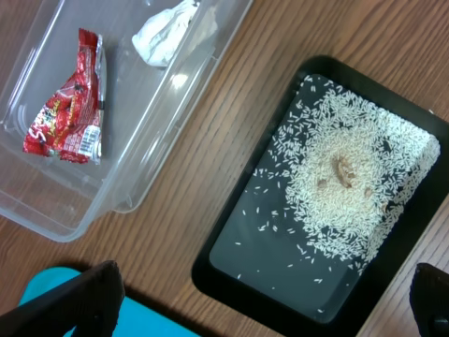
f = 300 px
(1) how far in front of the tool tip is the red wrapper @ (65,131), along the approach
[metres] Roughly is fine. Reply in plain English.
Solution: Depth-wise, along the approach, the red wrapper @ (65,131) lies in front of the fingers by 0.22 m.
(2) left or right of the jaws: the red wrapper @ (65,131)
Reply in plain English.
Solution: To reach the red wrapper @ (65,131), the hand has to go left.
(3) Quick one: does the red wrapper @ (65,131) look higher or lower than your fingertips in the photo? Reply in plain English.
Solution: In the photo, the red wrapper @ (65,131) appears higher than the fingertips.
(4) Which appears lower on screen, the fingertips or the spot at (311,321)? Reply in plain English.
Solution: The spot at (311,321) is lower in the shot.
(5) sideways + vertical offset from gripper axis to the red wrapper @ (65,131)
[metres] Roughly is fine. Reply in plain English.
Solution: The sideways and vertical offset from the gripper's axis to the red wrapper @ (65,131) is 0.20 m left and 0.02 m down.
